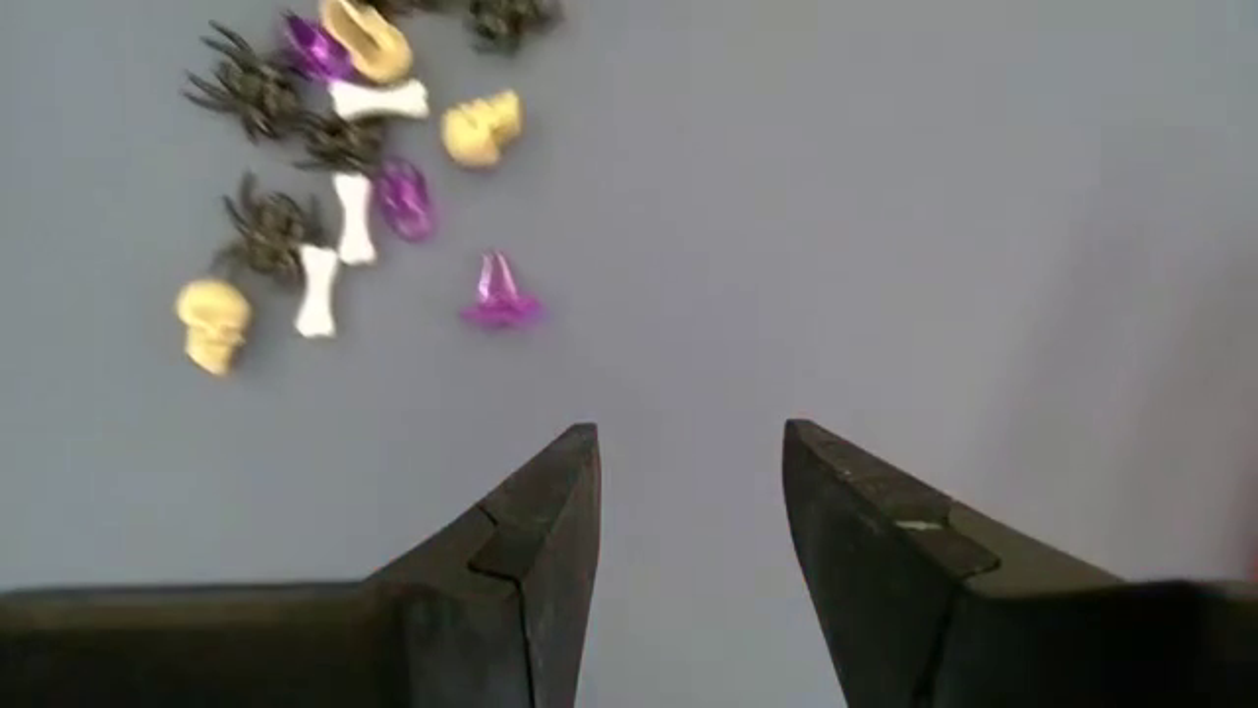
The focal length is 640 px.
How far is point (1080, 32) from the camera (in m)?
0.207
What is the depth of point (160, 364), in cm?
17.6
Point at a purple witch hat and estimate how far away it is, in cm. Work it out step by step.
Location: (508, 307)
Edge pixels: (479, 284), (538, 304)
Size in the image = sqrt((538 - 479)^2 + (304 - 284)^2) = 62 px
True size: about 1.8 cm
Depth = focal length * true size / size in the image = 640 * 1.8 / 62 = 18.6 cm
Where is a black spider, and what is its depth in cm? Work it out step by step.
Location: (343, 140)
Edge pixels: (306, 140), (382, 147)
Size in the image = sqrt((382 - 306)^2 + (147 - 140)^2) = 76 px
True size: about 2.1 cm
Depth = focal length * true size / size in the image = 640 * 2.1 / 76 = 17.7 cm
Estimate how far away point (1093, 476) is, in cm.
20.7
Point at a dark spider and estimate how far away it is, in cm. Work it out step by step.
Location: (272, 223)
Edge pixels: (256, 271), (282, 193)
Size in the image = sqrt((282 - 256)^2 + (271 - 193)^2) = 82 px
True size: about 2.3 cm
Depth = focal length * true size / size in the image = 640 * 2.3 / 82 = 18.0 cm
